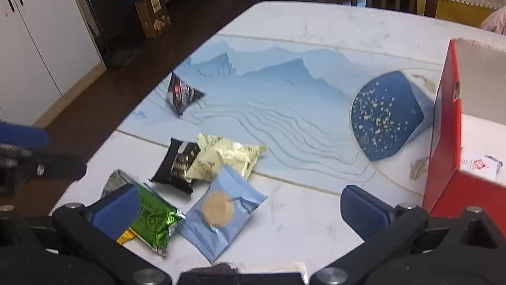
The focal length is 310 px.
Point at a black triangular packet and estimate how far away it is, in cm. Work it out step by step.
Position in the image: (182, 94)
Opposite edges: (171, 107), (188, 84)
Size in the image = √((188 - 171)² + (107 - 84)²) = 29 px
True size ≈ 4.1 cm
Depth = focal length × true size / size in the image = 310 × 4.1 / 29 = 43.8 cm
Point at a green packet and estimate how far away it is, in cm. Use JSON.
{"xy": [153, 219], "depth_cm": 28.8}
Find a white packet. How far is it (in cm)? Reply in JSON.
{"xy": [481, 165], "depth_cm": 26.6}
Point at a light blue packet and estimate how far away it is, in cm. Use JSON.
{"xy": [223, 209], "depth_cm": 28.0}
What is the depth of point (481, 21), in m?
1.47
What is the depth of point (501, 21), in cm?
59.8
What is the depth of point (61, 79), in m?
1.79
